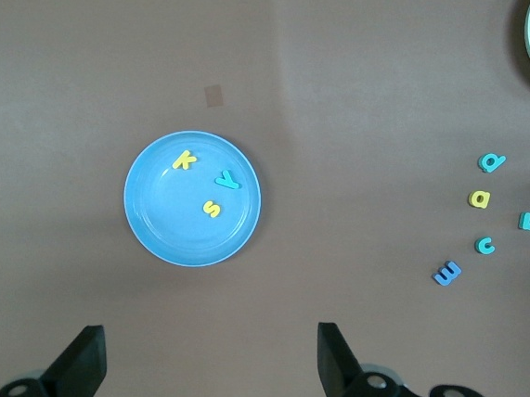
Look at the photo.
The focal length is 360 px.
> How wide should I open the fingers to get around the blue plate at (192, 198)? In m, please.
Approx. 0.196 m
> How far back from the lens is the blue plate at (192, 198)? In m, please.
Approx. 0.536 m
